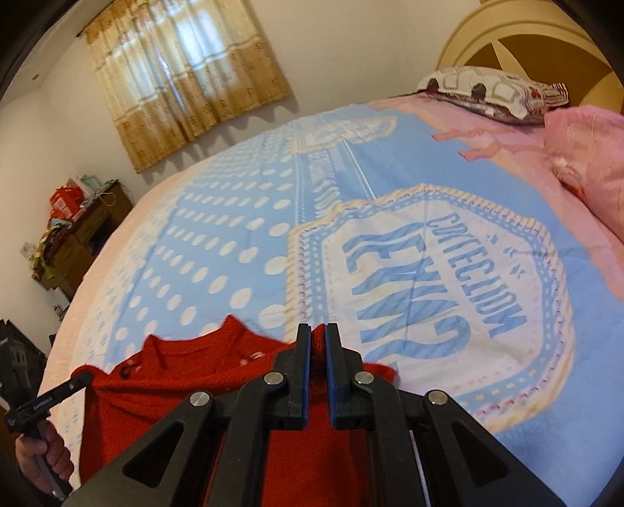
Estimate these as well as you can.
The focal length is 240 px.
| pixel [136, 202] range from camera (centimeters) | 191 |
| depth reading for pixel [322, 431] (centimeters) | 14 |
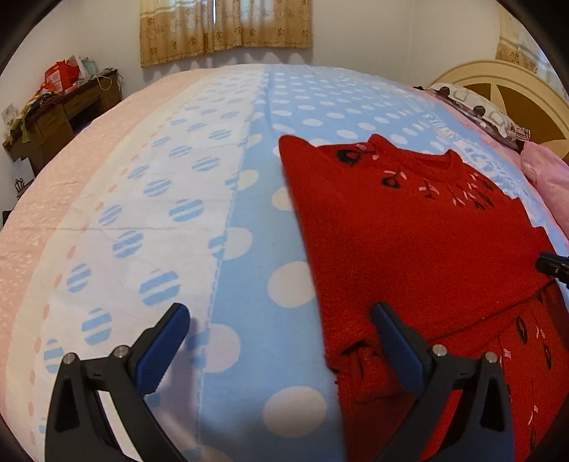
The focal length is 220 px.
| pixel [441, 186] range from camera (centimeters) | 20 |
| depth reading for pixel [465, 261] (centimeters) | 11 |
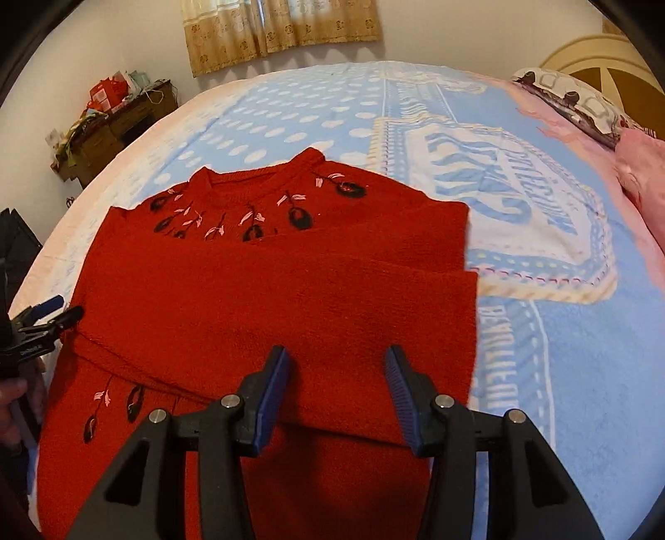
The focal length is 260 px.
| pixel [479, 219] range from camera (centimeters) | 19 |
| depth reading for pixel [311, 136] (centimeters) | 30 |
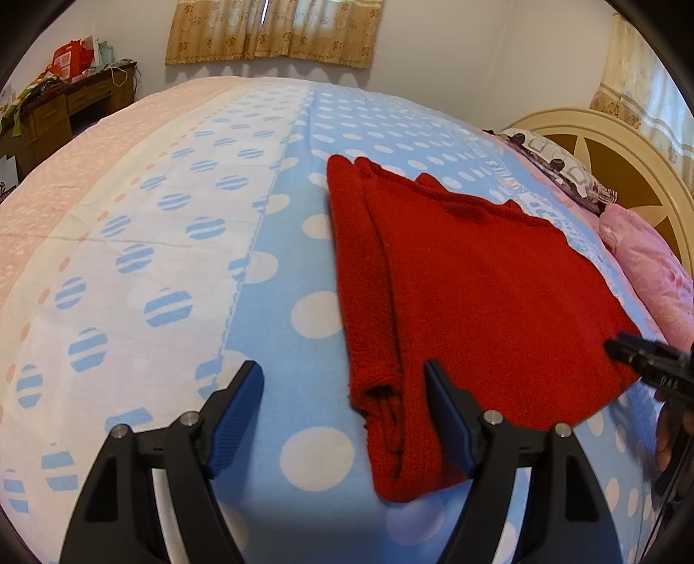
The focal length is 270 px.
| pixel [204, 189] range from camera (centimeters) | 20 |
| depth reading for pixel [432, 397] (centimeters) | 9 |
